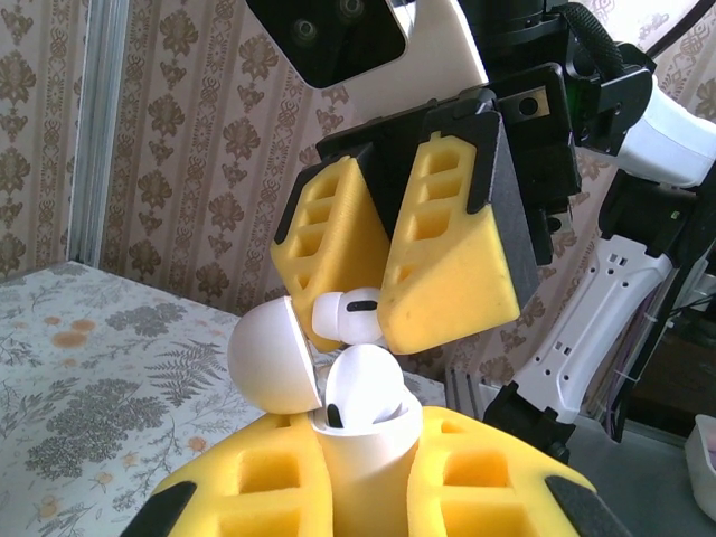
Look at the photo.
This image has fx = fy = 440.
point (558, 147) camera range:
144 mm
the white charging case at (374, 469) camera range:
72 mm
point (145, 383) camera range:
540 mm
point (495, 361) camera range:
802 mm
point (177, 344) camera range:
638 mm
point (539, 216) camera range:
156 mm
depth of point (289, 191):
767 mm
